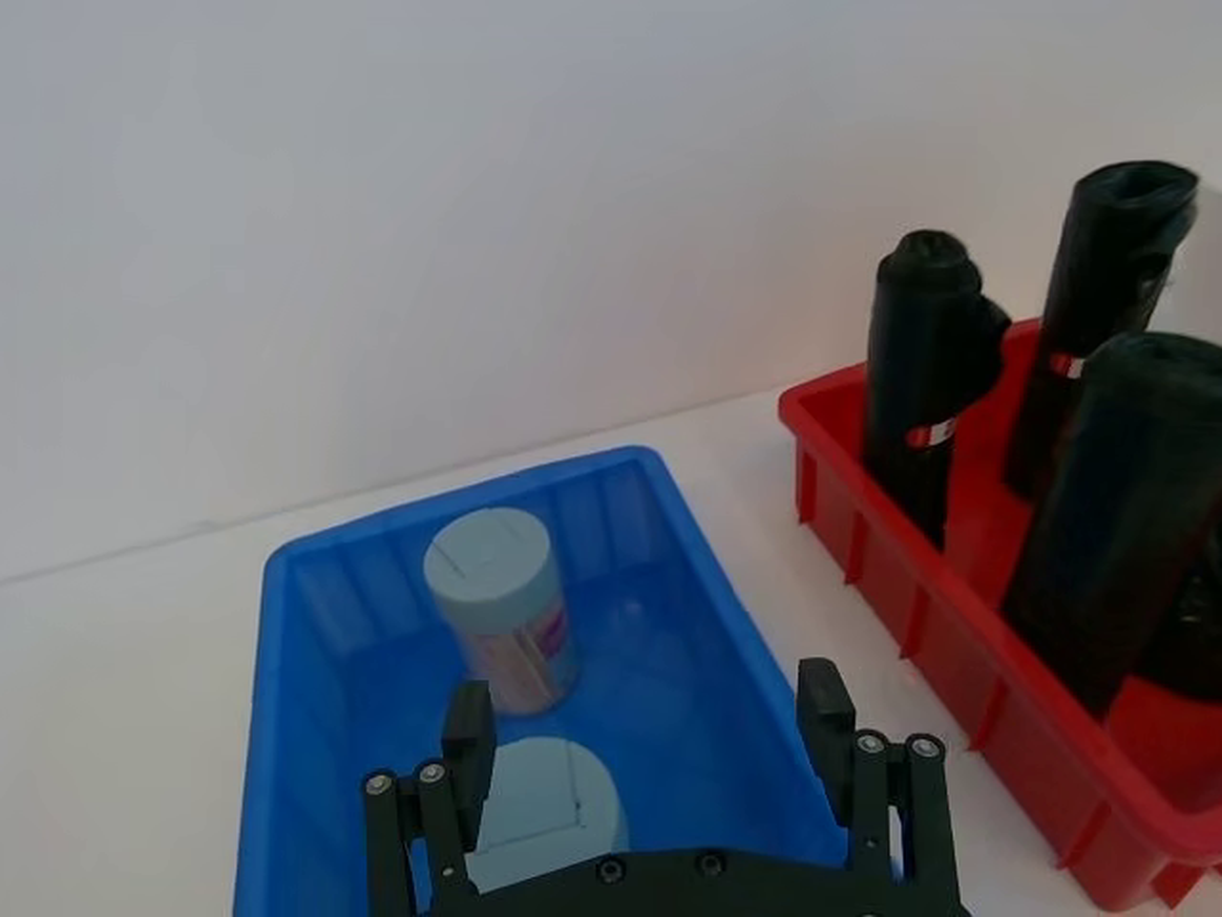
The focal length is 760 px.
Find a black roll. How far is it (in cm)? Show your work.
Location: (936, 333)
Endpoints: (867, 379), (982, 394)
Size in pixels = √((982 - 867)² + (394 - 379)²) = 116 px
Physical size ≈ 4.3 cm
Depth = focal length · physical size / size in pixels = 760 · 4.3 / 116 = 28.2 cm
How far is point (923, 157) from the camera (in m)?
0.43
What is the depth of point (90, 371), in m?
0.36
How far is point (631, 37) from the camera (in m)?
0.35
